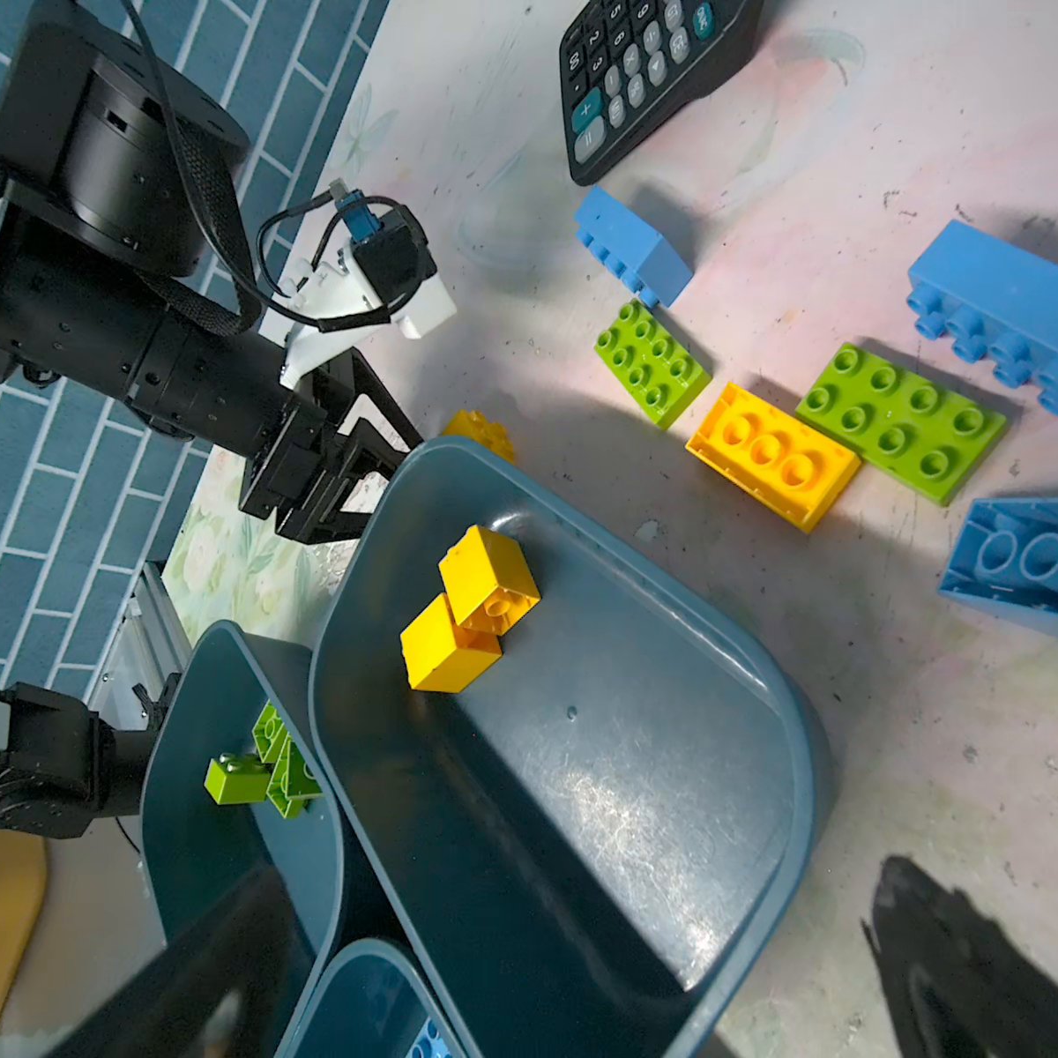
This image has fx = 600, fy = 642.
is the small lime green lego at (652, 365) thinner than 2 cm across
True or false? false
